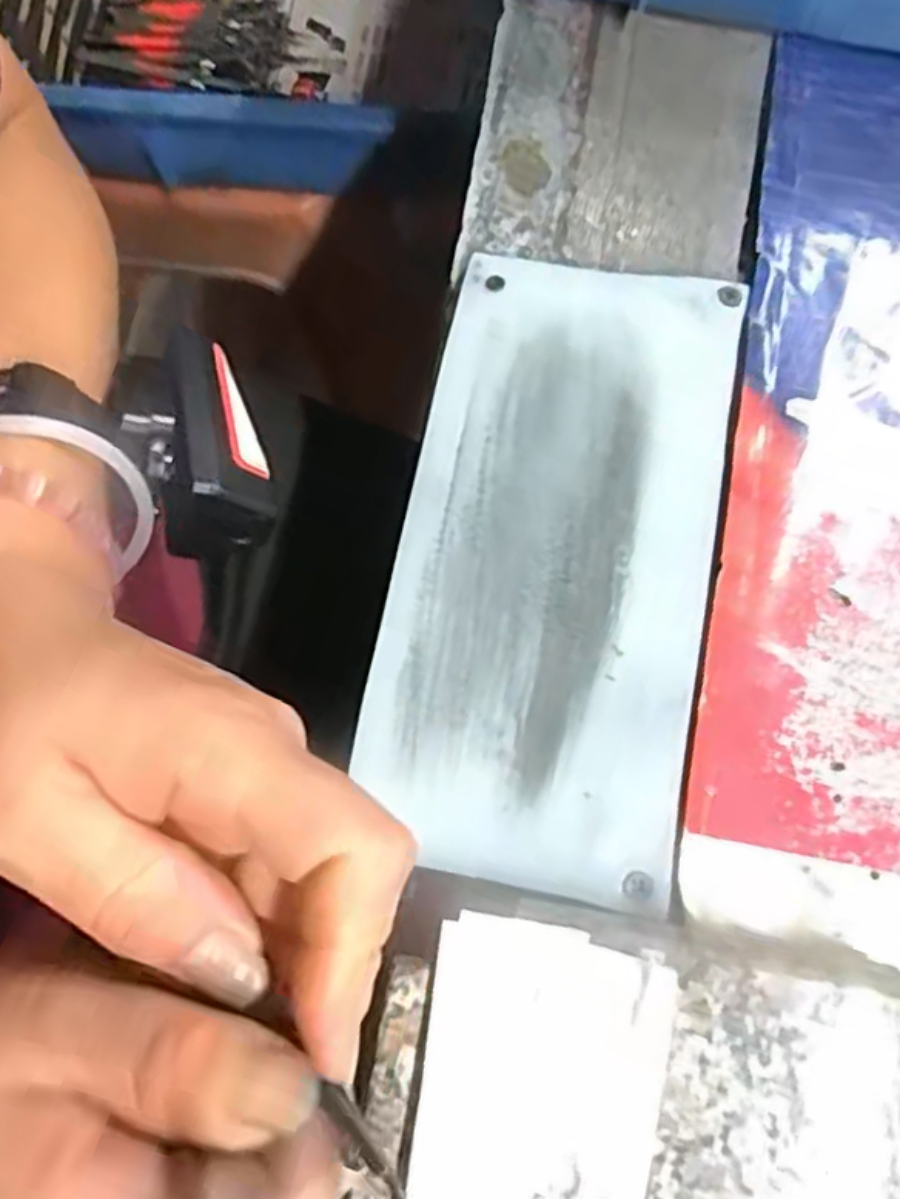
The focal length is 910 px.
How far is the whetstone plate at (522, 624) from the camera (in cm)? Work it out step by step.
Opposite edges: (582, 269), (505, 886)
Real span: about 19.0 cm
Span in pixels = sqrt((582 - 505)^2 + (886 - 269)^2) = 622 px
Depth = focal length * real span / span in pixels = 910 * 19.0 / 622 = 27.8 cm
